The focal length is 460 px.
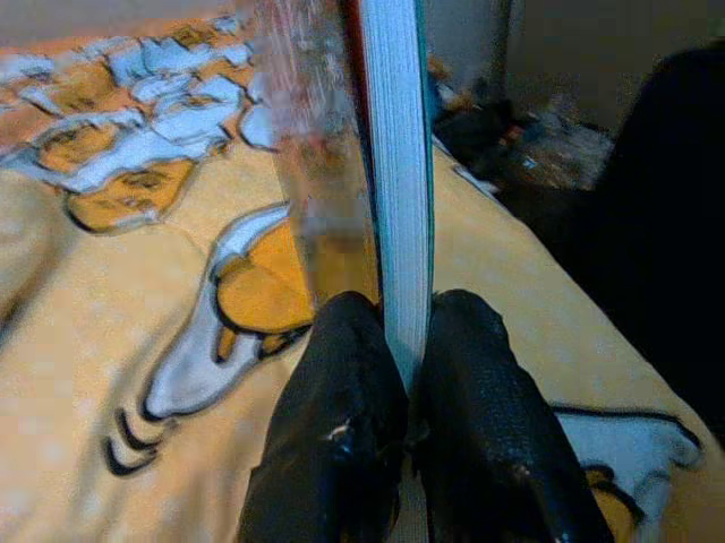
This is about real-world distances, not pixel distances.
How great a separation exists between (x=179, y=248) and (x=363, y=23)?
0.331m

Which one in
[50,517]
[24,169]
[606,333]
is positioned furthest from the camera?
[24,169]

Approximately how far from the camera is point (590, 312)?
302 mm

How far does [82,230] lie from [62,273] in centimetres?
5.8

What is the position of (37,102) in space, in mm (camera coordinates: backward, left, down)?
(-670, 470, -244)

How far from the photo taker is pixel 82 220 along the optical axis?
0.419 m

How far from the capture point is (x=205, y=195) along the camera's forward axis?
0.423m

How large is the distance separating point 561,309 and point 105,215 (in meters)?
0.392

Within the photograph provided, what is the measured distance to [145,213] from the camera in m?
0.417

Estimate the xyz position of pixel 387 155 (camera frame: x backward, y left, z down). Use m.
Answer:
(-0.073, -0.004, -0.018)

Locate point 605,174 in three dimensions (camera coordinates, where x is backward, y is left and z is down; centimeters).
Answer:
(-79.5, -42.3, -16.4)

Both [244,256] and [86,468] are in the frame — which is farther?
[244,256]

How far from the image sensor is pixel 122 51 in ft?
2.628

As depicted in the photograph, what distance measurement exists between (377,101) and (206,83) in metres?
0.722

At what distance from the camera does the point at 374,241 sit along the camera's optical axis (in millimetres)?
77

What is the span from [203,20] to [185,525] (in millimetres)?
1094

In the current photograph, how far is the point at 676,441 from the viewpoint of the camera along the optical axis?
0.249 m

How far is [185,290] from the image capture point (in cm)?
32.3

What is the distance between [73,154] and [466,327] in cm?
61.9

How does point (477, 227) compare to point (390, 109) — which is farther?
point (477, 227)

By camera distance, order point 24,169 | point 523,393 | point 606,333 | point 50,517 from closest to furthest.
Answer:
point 523,393, point 50,517, point 606,333, point 24,169

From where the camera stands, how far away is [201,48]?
876 millimetres

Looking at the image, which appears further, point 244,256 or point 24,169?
point 24,169
